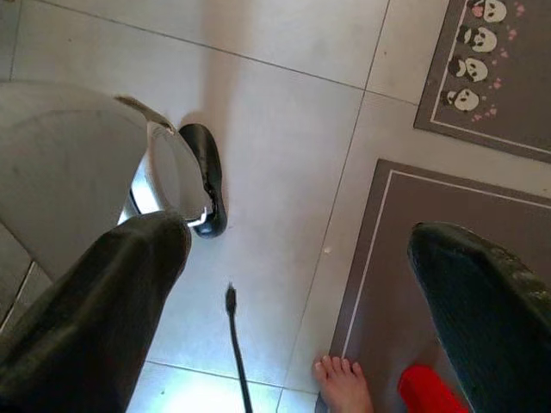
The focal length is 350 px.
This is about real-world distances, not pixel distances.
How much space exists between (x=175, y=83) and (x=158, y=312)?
22.84 inches

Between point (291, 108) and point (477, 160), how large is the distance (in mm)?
362

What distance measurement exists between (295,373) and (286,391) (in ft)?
0.143

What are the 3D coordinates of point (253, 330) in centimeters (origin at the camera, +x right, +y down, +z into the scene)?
(-4.1, 25.0, 68.7)

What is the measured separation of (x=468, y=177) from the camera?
0.664 metres

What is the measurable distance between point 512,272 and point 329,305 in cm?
65.2

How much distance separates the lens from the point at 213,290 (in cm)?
66.9

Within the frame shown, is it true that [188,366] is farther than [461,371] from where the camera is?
Yes

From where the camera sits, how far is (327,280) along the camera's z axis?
67.9 centimetres

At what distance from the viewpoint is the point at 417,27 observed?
614 mm

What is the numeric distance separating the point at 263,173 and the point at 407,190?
27.2 centimetres

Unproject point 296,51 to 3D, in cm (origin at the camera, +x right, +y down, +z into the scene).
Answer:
(3.8, -26.3, 61.1)

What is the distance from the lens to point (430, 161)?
65.3cm

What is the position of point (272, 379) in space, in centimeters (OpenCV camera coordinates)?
(-0.4, 35.4, 70.8)

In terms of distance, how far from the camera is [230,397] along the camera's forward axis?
71.6cm

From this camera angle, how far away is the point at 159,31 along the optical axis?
0.593 m

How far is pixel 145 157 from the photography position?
226mm

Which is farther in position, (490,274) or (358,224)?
(358,224)

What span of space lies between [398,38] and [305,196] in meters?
0.322

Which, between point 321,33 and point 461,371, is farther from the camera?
point 321,33

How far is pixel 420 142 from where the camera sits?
645 millimetres
